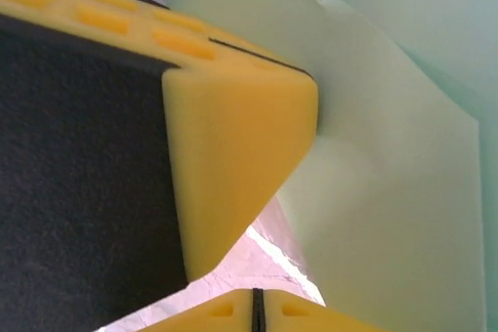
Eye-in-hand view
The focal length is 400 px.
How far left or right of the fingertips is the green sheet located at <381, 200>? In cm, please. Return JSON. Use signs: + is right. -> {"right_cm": 2.5}
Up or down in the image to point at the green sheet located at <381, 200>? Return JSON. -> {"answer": "up"}
